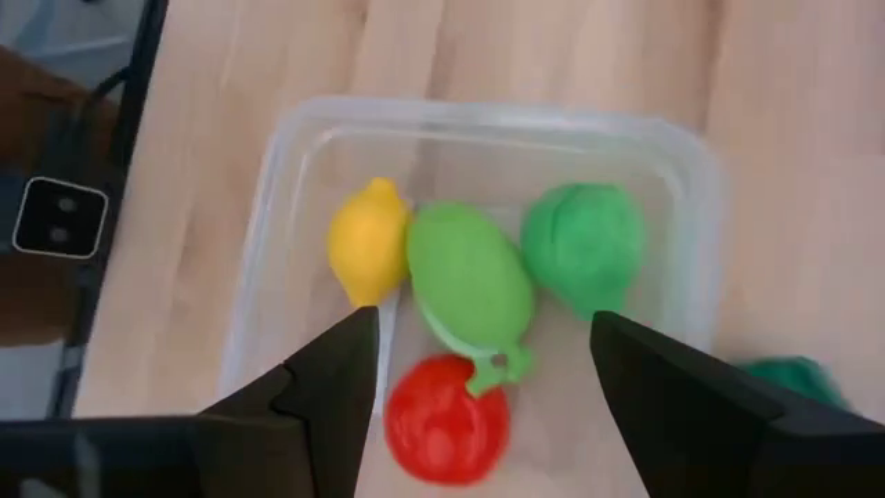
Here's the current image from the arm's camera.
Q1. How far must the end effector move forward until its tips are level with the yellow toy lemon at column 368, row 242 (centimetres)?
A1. 9.0

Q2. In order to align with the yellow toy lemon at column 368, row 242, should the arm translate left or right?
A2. left

